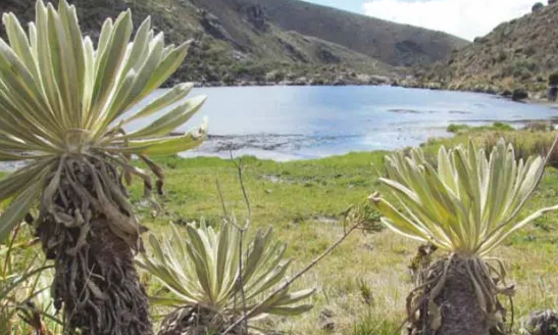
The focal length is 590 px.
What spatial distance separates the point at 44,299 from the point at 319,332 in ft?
3.41

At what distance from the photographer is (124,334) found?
45.9 inches

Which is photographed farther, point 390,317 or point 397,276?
point 397,276

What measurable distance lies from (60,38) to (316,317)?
2012 mm

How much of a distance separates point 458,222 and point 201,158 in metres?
22.0

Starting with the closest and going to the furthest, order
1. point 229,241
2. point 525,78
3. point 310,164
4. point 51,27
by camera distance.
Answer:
point 51,27 → point 229,241 → point 310,164 → point 525,78

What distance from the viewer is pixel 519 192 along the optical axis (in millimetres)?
1452

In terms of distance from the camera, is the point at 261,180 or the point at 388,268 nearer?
the point at 388,268

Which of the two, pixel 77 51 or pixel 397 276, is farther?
pixel 397 276

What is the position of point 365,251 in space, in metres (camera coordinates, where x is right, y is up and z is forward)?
(1.28, -1.25, 8.72)

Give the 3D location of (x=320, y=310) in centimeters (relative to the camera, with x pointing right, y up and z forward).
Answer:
(21, -71, 291)

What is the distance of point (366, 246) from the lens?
9.20 meters

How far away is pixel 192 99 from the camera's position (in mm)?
1408

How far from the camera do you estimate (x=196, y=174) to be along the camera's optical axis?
19.2 meters

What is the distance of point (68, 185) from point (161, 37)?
403 mm

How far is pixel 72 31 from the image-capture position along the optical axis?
1.21 meters

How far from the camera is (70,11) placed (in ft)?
4.01

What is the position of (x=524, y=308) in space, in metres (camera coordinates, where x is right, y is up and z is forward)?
(1.21, -0.70, 2.92)

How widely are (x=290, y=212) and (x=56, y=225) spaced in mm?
11822

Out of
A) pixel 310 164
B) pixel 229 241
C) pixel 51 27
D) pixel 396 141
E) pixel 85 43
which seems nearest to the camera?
pixel 51 27

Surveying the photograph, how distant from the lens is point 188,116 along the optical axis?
54.5 inches

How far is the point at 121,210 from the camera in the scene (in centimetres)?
126

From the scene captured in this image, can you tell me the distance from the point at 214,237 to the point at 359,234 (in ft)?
27.3
